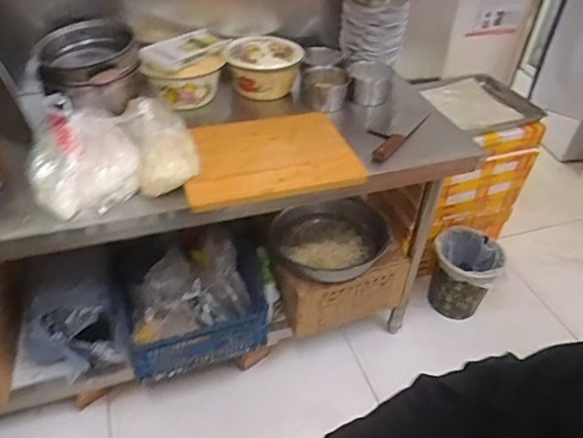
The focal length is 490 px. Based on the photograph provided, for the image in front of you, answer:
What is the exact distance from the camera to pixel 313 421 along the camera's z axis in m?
1.611

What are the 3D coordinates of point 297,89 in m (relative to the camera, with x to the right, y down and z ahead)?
(0.016, -0.359, 1.366)

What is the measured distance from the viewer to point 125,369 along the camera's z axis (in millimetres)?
1382

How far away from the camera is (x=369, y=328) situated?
174.6 centimetres

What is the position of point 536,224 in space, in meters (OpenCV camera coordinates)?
(1.143, 0.024, 2.299)

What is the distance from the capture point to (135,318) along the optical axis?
1345 millimetres

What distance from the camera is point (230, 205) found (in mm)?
1053

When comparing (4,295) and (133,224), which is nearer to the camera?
(133,224)

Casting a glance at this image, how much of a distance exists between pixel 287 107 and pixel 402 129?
0.340 metres

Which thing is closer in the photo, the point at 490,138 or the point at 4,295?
the point at 4,295

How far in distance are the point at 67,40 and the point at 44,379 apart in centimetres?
88.9

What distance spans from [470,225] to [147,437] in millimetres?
1361

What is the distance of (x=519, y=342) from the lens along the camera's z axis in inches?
74.43

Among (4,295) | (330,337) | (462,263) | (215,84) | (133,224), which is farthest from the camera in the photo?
(462,263)

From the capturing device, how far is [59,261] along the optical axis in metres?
1.247

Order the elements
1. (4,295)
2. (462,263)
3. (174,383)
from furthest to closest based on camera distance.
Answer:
1. (462,263)
2. (174,383)
3. (4,295)

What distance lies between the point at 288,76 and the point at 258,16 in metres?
0.333

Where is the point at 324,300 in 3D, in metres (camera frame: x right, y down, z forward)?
(0.096, 0.241, 1.452)

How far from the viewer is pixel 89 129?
100.9cm

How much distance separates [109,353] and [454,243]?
1.217m

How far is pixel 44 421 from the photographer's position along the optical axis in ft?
4.708

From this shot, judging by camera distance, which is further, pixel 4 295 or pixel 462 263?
pixel 462 263

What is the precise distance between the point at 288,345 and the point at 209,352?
1.032 ft
